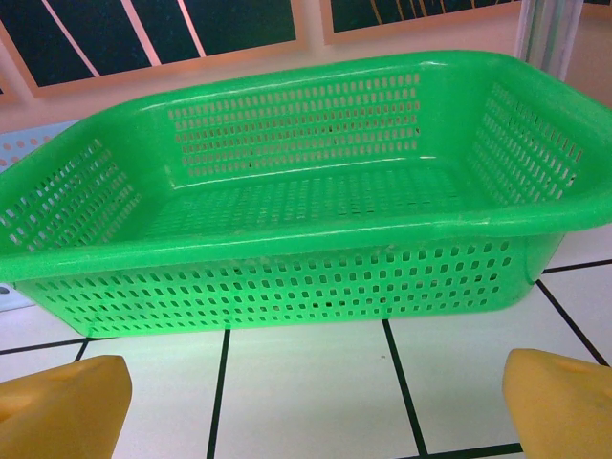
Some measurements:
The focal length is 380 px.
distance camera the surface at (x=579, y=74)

Roughly 15.3 in

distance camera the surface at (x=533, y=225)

Roughly 5.5 in

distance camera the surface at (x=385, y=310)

Roughly 8.5 in

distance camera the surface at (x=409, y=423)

Roughly 7.1 in

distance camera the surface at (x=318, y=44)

Roughly 16.8 in

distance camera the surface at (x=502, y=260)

Roughly 7.0 in

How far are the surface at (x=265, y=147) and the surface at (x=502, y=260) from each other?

Roughly 10.4 in

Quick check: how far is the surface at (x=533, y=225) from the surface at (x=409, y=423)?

Roughly 4.3 in

